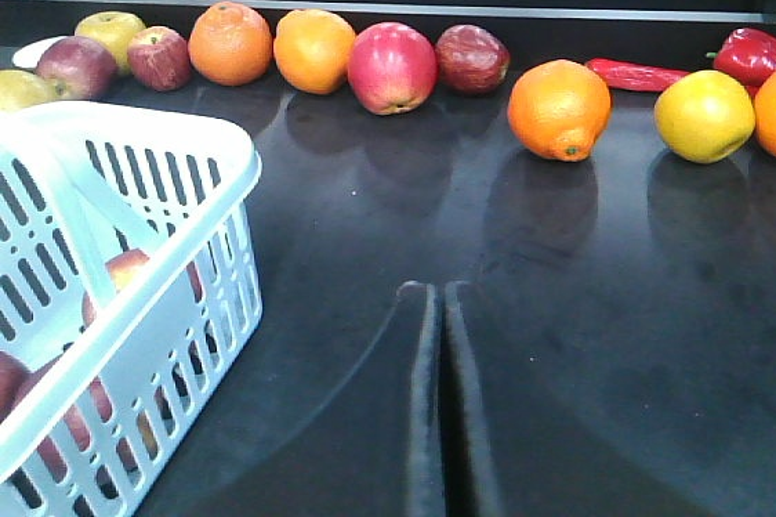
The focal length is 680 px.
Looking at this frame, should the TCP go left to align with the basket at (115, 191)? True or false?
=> True
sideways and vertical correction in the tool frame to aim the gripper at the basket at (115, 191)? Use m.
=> 0.231 metres left, 0.124 metres down
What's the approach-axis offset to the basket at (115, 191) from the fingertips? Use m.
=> Approximately 0.352 metres
